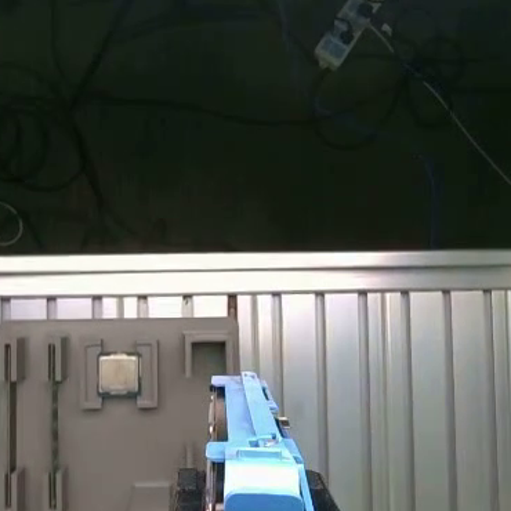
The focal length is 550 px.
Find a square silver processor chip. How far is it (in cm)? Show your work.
Position in the image: (118, 369)
Edges: (118, 354), (118, 395)
Apparent size = 395 - 354 = 41 px
True size ~ 3.5 cm
Distance from the camera = focal length * true size / apparent size = 550 * 3.5 / 41 = 47.0 cm
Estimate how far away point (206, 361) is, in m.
0.475
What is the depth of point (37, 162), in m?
1.284
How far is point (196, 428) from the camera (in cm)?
47.2
